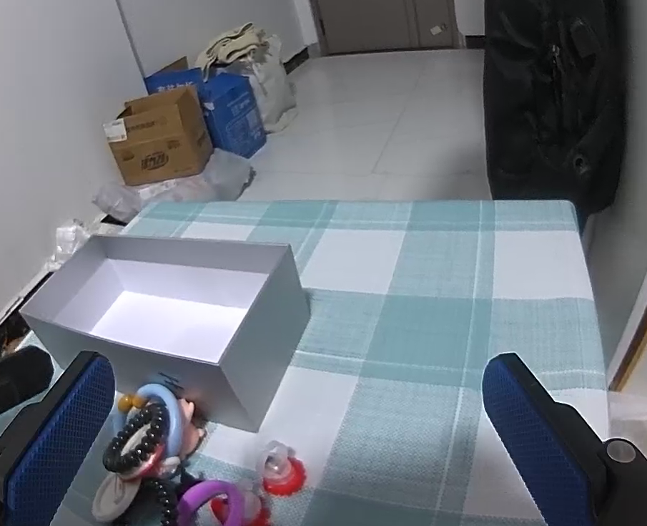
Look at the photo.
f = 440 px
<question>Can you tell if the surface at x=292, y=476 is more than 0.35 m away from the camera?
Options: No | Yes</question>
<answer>No</answer>
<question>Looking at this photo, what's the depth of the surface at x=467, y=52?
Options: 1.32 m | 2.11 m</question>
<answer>2.11 m</answer>
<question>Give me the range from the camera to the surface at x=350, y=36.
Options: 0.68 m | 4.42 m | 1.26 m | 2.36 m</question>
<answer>2.36 m</answer>
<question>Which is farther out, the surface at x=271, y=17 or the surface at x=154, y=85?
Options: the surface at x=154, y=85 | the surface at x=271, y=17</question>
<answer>the surface at x=271, y=17</answer>
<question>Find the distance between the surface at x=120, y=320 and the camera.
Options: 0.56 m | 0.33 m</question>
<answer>0.33 m</answer>
